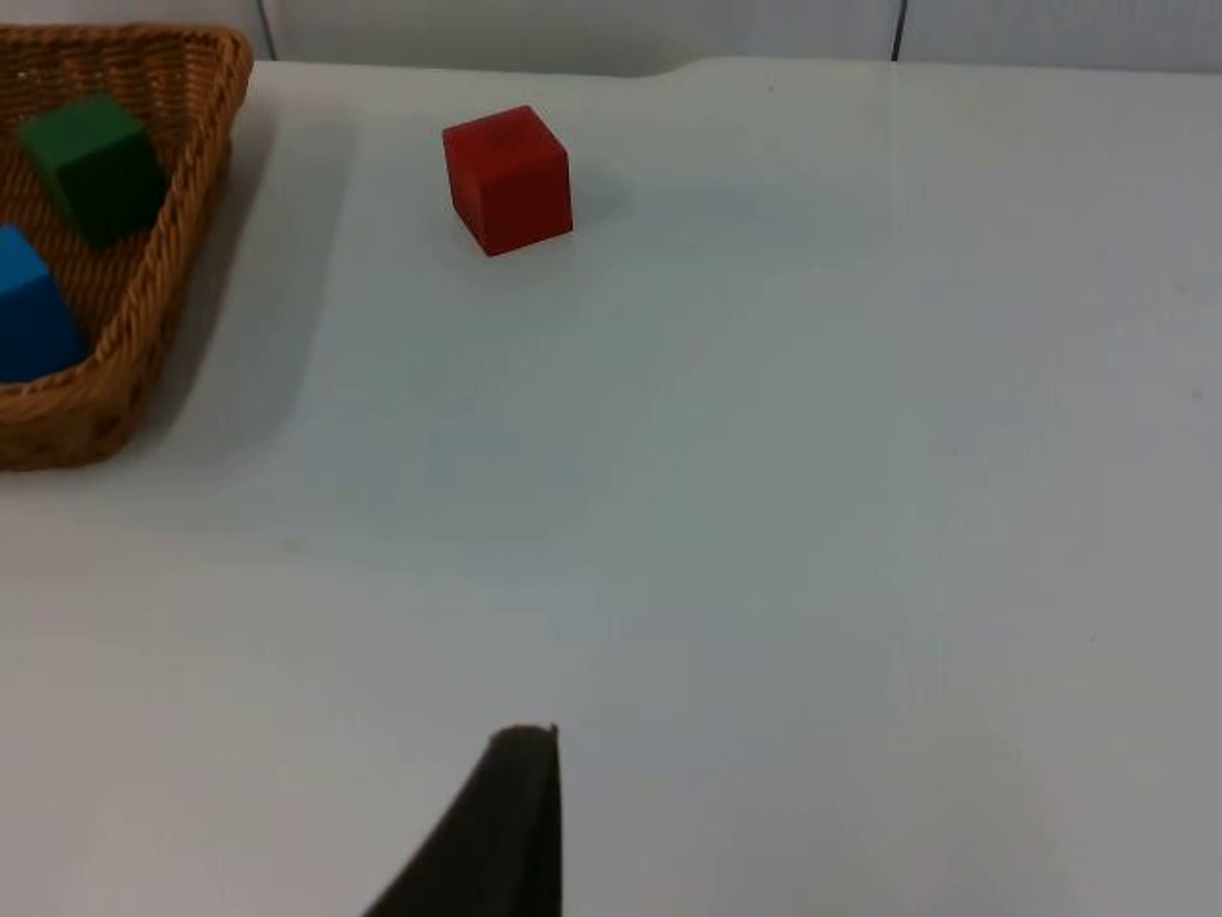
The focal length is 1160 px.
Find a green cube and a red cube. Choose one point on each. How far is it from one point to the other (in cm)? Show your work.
Green cube: at (90, 151), depth ≈ 56.9 cm
Red cube: at (506, 163), depth ≈ 57.7 cm
Offset in the image plane ≈ 20.0 cm
Depth offset = 57.7 - 56.9 = 0.8 cm
Distance = √(offset in the image plane² + depth offset²) = √(20.0² + 0.8²) = 20.0 cm
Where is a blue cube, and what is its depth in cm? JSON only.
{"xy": [41, 335], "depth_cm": 52.3}
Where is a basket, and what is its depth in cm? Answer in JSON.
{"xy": [176, 75], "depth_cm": 64.7}
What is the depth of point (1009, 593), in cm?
46.5
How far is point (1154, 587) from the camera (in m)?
0.466
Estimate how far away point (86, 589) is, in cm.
47.7
